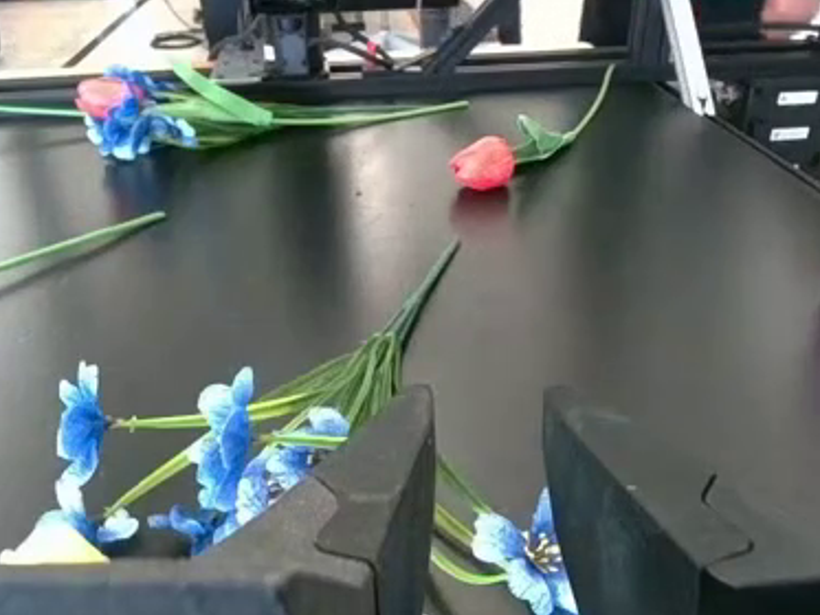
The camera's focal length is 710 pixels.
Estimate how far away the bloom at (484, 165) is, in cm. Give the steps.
Physical size ≈ 4.5 cm
Edge pixels: (458, 179), (513, 151)
Apparent size = √((513 − 458)² + (179 − 151)²) = 62 px
Distance from the camera = focal length × physical size ÷ apparent size = 710 × 4.5 ÷ 62 = 51.5 cm
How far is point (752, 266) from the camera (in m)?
0.425
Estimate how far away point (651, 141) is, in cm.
60.5
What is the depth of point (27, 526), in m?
0.263
